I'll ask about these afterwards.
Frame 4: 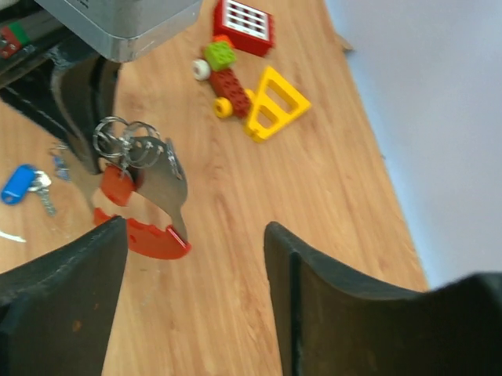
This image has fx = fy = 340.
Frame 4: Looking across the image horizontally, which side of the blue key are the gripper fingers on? right
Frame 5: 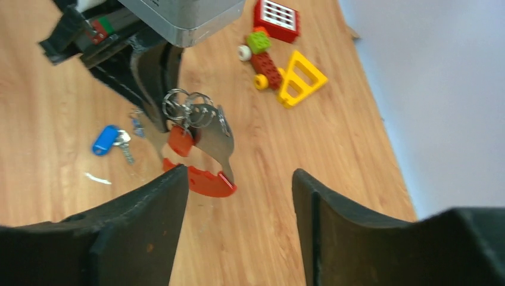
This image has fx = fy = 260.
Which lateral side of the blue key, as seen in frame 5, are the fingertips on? right
